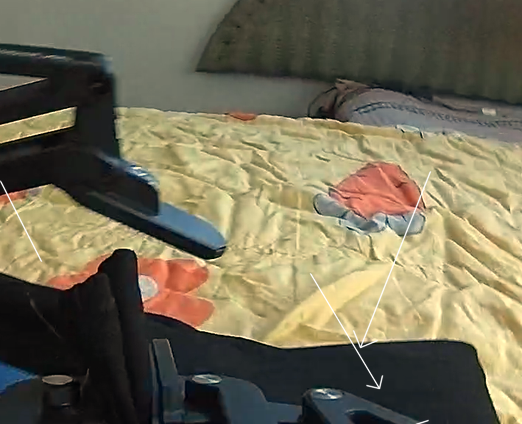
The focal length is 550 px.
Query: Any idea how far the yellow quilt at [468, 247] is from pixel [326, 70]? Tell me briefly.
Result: approx 45.1in
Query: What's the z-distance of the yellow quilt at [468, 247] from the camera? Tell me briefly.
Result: Roughly 16.6in.
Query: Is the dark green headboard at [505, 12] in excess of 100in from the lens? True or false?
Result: False.
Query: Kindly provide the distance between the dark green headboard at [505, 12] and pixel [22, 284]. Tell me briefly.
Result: Looks like 59.5in.
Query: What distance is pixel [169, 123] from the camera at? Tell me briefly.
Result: The camera is 28.9in from pixel [169, 123].
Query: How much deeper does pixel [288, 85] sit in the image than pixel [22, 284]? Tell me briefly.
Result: That's about 49.8in.
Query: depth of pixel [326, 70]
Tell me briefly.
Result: The depth is 58.6in.
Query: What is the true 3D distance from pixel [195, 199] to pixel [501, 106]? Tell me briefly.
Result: The distance is about 50.7in.
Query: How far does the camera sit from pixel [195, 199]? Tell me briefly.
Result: Roughly 18.2in.
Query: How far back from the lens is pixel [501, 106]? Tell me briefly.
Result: It's roughly 57.5in from the lens.
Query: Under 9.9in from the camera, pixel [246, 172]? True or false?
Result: False.
